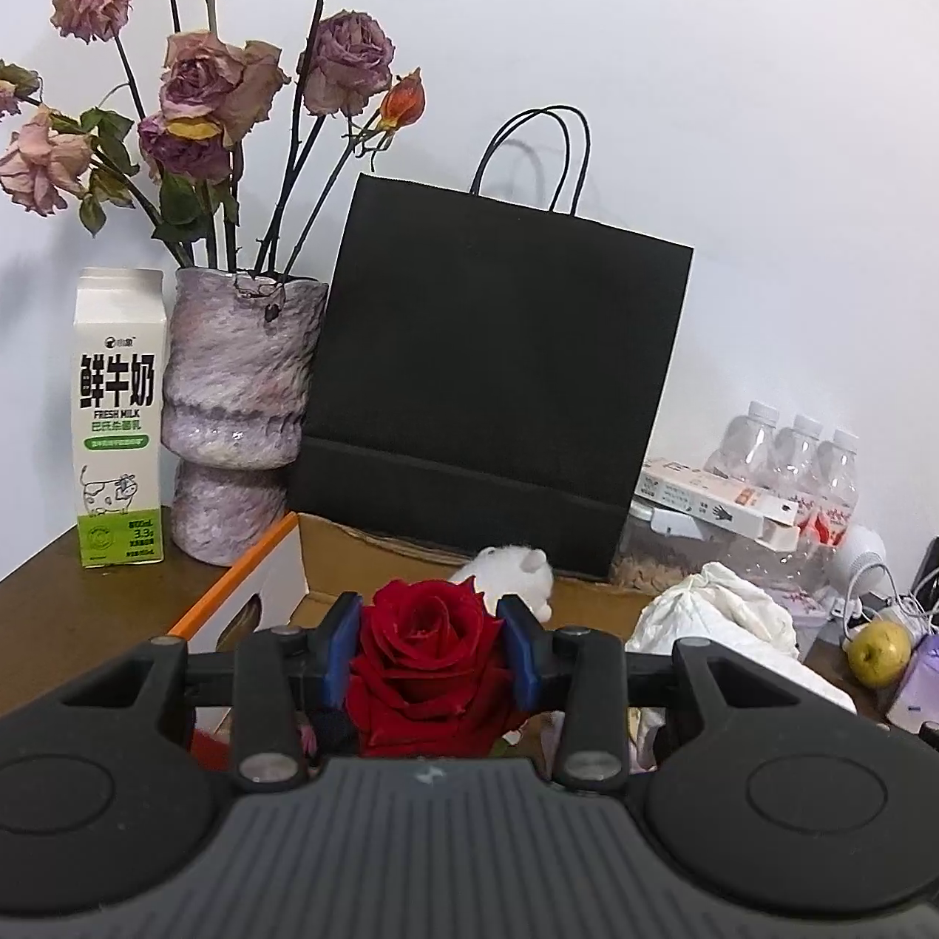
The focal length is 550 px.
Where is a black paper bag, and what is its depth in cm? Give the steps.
Pixel: (495, 392)
Endpoints: (320, 338), (654, 415)
Size in the image = √((654 − 320)² + (415 − 338)²) = 343 px
Actual size ≈ 24.9 cm
Depth = focal length × actual size ÷ size in the image = 550 × 24.9 ÷ 343 = 39.9 cm
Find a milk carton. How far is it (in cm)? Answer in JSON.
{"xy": [119, 422], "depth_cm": 36.2}
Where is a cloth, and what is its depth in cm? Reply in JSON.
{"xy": [724, 622], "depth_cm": 14.5}
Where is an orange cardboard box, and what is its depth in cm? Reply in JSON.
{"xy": [258, 577], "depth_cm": 33.4}
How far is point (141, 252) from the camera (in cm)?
47.0
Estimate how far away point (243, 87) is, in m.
0.252
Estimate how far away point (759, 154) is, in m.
0.413
